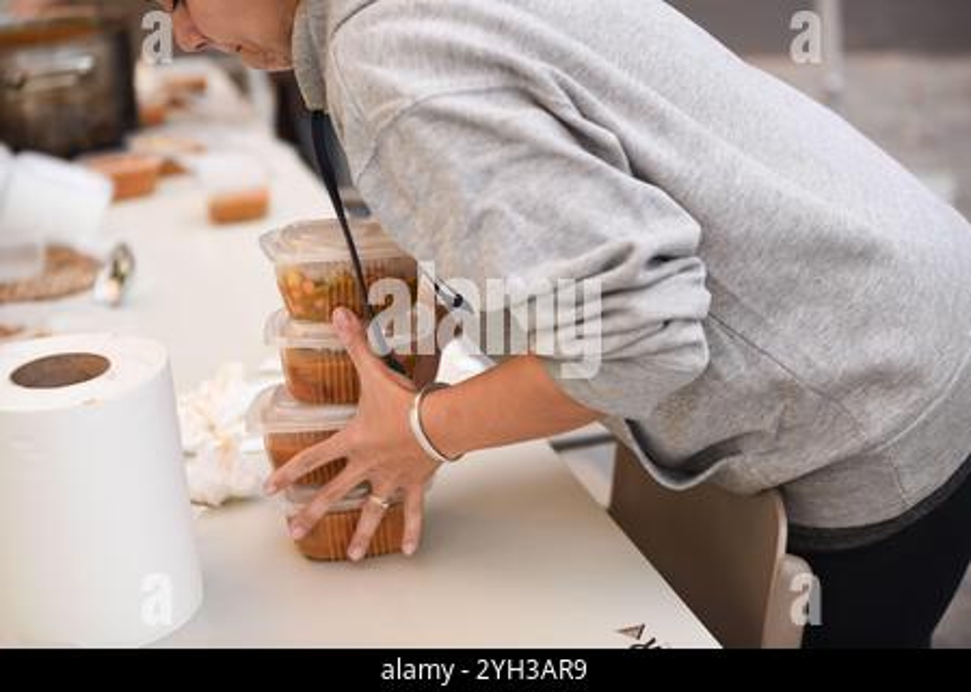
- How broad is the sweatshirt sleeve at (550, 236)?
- 0.16 m
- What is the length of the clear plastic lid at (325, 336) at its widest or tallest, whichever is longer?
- 0.14 m
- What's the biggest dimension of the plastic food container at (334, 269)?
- 0.13 m
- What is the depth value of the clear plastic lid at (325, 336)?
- 1.66 m
